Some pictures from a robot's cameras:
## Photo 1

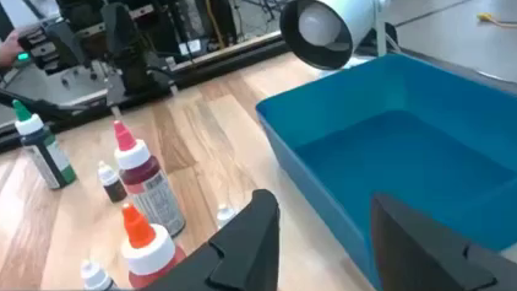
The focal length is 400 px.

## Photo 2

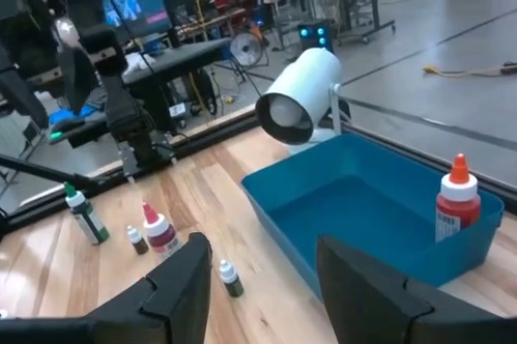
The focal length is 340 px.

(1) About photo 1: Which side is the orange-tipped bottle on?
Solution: left
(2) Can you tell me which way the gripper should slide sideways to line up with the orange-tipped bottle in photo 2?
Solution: right
